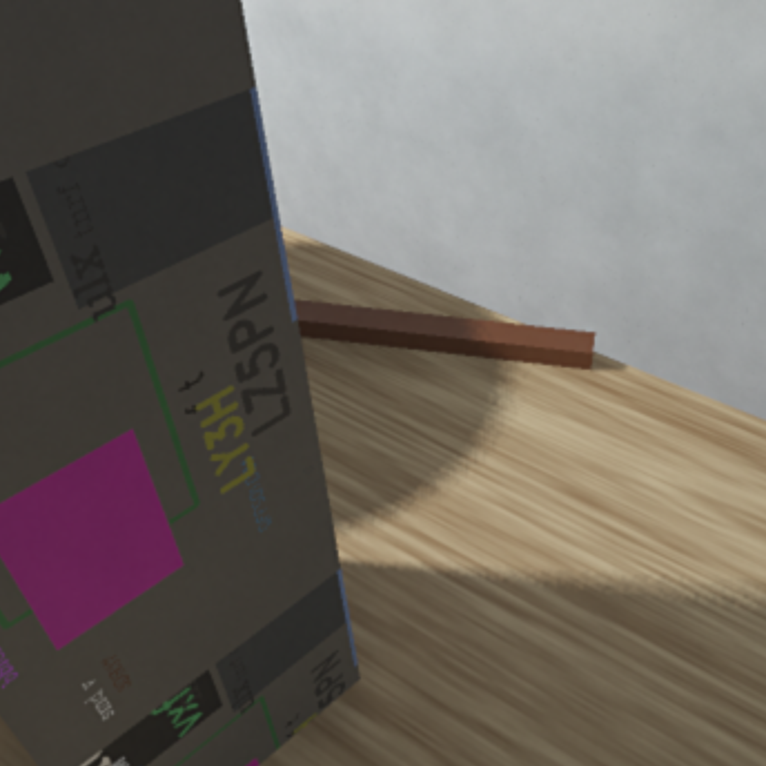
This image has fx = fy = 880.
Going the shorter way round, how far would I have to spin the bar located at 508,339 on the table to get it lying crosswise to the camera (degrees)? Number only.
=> 14
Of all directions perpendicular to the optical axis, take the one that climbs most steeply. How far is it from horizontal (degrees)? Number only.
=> 47
